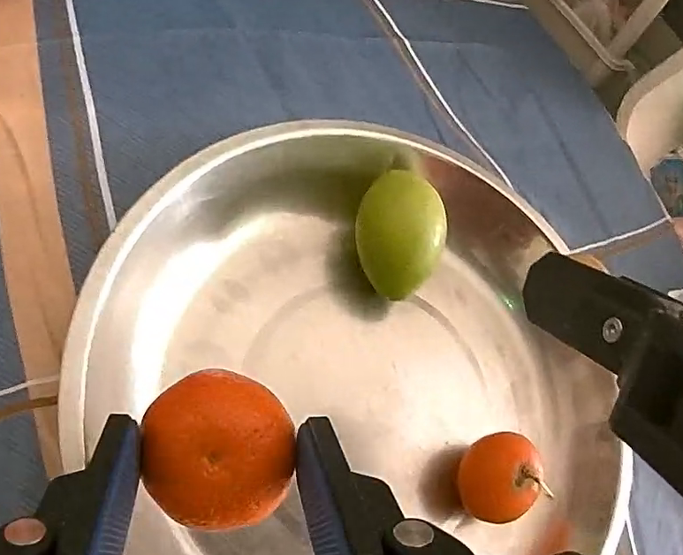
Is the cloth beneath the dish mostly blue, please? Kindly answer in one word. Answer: Yes
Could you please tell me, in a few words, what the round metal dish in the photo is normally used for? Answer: Holding or serving food
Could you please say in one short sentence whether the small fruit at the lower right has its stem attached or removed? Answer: Its stem is still attached.
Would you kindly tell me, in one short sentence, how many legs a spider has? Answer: A spider has eight legs.
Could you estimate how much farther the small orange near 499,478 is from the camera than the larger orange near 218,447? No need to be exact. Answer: 8 cm
